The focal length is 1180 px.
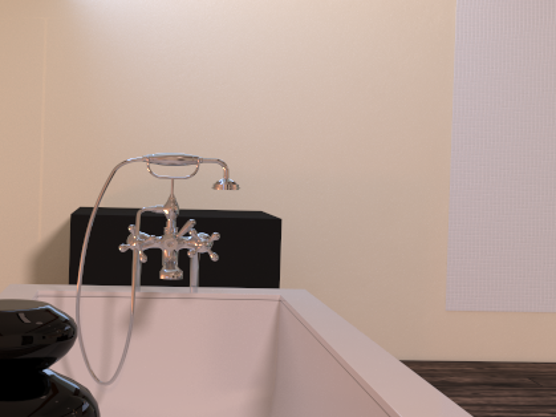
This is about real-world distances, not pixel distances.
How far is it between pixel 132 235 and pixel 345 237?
128 inches

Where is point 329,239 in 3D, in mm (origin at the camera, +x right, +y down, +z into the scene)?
(263, 159, 6035)

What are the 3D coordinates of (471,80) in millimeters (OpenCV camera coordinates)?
(993, -659, 6087)

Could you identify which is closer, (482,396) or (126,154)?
(482,396)

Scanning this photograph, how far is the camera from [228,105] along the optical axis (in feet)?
19.5

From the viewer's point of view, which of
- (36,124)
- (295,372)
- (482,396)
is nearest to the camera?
(295,372)

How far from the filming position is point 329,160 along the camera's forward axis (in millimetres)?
6016

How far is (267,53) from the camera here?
596 centimetres

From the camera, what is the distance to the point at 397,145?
19.9 ft

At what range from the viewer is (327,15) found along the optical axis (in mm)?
5997

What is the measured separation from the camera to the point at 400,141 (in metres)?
6.06

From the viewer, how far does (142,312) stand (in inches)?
119

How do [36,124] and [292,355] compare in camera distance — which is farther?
[36,124]

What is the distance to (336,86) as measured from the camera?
6.01m

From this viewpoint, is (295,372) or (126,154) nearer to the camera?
(295,372)

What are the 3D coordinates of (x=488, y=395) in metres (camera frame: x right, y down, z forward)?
(0.93, 0.82, 5.25)

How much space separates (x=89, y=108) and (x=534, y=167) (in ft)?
7.55

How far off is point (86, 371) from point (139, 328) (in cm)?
17

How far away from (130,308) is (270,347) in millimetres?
373

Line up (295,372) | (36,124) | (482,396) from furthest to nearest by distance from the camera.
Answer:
(36,124)
(482,396)
(295,372)

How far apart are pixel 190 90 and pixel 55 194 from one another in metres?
0.86

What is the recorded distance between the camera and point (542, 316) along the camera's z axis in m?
6.19

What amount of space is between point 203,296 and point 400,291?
316 centimetres
